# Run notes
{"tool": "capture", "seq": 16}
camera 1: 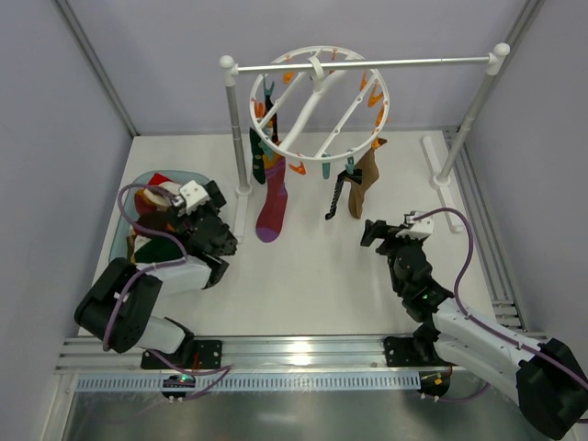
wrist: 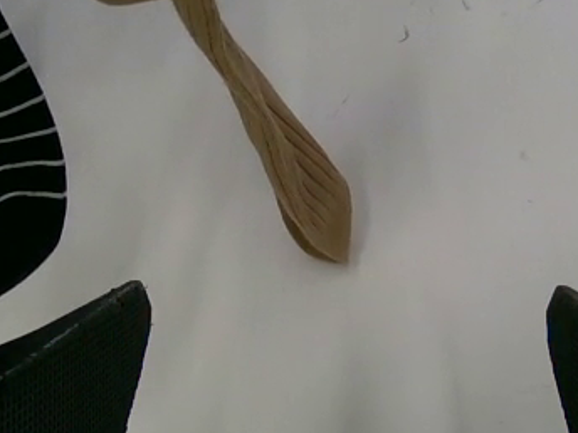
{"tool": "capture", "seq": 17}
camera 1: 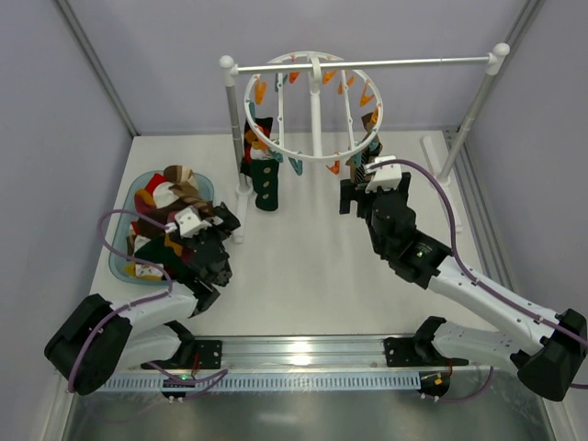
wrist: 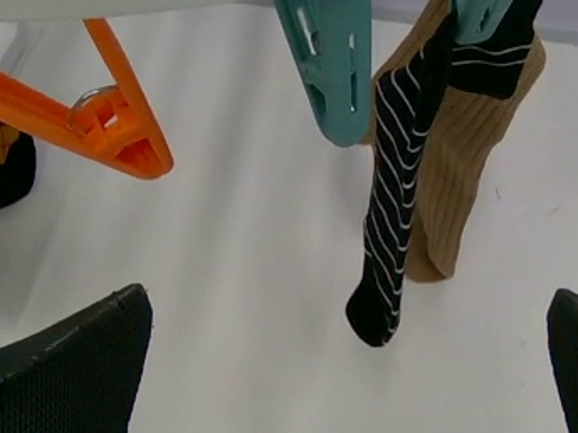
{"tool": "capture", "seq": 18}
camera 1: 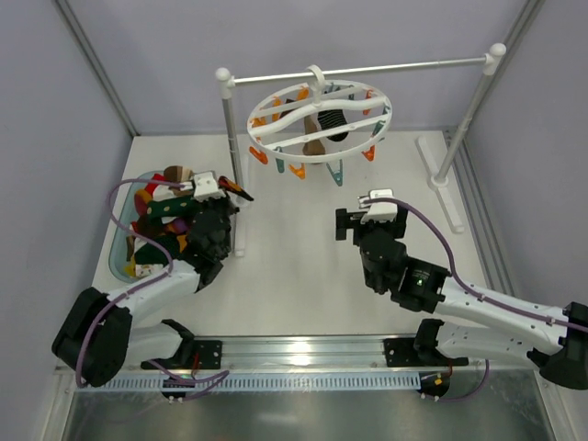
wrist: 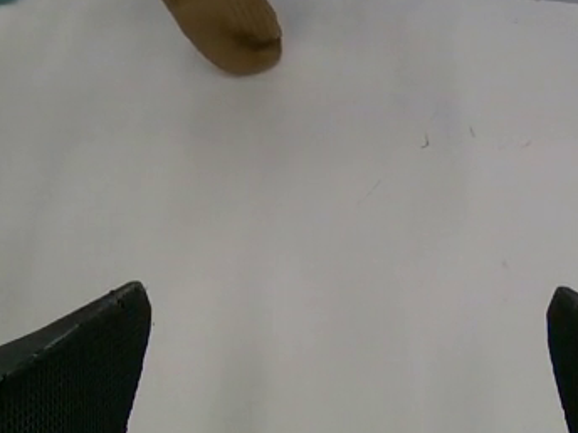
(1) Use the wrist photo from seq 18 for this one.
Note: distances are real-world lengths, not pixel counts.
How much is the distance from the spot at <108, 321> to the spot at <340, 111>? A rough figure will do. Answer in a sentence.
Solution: The distance separating the spot at <108, 321> and the spot at <340, 111> is roughly 42 cm.
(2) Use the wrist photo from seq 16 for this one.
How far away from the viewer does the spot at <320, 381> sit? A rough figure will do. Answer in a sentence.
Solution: The distance from the camera to the spot at <320, 381> is 28 cm.
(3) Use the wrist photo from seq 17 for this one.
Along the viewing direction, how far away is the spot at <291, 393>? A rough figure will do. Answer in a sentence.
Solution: The range from the camera to the spot at <291, 393> is 41 cm.
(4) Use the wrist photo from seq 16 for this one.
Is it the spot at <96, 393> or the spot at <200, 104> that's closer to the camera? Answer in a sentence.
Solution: From the camera's viewpoint, the closer of the spot at <96, 393> and the spot at <200, 104> is the spot at <96, 393>.
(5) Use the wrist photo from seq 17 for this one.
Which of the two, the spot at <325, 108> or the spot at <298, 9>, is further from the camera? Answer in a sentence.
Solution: Between the spot at <325, 108> and the spot at <298, 9>, the one lying at greater depth is the spot at <325, 108>.
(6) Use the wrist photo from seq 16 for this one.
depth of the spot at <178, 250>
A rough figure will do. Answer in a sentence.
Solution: The distance from the camera to the spot at <178, 250> is 35 cm.
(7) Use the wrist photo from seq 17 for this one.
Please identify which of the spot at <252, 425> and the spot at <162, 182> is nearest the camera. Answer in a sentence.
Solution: Weighing the spot at <252, 425> against the spot at <162, 182> for camera distance, the nearer is the spot at <252, 425>.
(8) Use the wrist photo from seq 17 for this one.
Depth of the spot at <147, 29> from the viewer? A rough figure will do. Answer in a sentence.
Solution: The camera sees the spot at <147, 29> at a depth of 59 cm.
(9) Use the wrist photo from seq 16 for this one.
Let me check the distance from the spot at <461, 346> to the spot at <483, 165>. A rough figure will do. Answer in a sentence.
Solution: distance from the spot at <461, 346> to the spot at <483, 165> is roughly 10 cm
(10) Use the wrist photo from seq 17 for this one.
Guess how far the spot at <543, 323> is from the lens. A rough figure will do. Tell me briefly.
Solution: The camera depth at the spot at <543, 323> is 43 cm.
